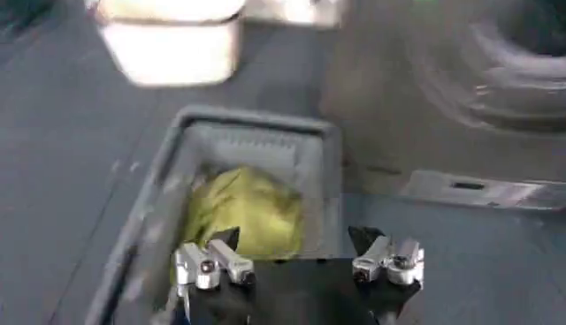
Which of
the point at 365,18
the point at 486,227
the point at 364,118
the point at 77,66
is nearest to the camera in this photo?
the point at 365,18

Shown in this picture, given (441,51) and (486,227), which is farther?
(486,227)

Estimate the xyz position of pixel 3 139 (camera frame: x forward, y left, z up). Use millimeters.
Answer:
(749, 721, 70)

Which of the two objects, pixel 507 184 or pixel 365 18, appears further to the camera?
pixel 507 184

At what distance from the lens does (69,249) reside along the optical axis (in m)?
0.61

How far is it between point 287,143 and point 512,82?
37.2 centimetres

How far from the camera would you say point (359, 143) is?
61.5 centimetres

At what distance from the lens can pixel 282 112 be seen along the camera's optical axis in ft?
3.03

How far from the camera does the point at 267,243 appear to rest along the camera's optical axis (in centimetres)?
55.2

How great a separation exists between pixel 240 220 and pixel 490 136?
1.602ft

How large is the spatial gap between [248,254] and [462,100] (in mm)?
454

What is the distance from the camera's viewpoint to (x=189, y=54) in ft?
2.85

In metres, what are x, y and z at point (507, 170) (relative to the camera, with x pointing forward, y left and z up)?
(0.607, -0.469, -0.008)

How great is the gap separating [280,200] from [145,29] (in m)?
0.60

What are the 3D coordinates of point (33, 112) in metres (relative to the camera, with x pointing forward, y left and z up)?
(0.820, 0.710, 0.152)

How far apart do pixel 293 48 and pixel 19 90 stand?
90.4 cm

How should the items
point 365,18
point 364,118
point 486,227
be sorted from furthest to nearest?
point 486,227, point 364,118, point 365,18

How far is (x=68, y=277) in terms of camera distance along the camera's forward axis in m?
0.58

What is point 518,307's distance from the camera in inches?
23.83

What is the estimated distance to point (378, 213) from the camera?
0.72m

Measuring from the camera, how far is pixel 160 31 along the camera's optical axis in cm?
80.6

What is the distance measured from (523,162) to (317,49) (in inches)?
31.75

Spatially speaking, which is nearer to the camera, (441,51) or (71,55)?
(441,51)
